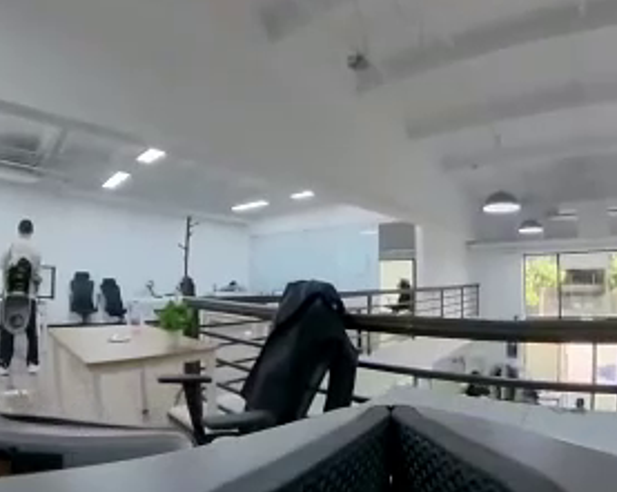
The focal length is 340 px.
Point (600, 357) sits 4.64 m from the camera.
The photo places point (557, 58) at a depth of 2.60 m.
Point (435, 38) lies at roughly 2.88 m from the camera.
In the real scene, point (330, 156) and point (600, 357) are separated by 6.09 m, point to point.
Looking through the camera, point (408, 76) is about 3.33 m away.
Point (557, 58) and point (210, 317) sit about 4.16 m from each other.
The camera is separated from point (206, 61) by 2.72 m.
Point (330, 156) is at a depth of 3.81 m.
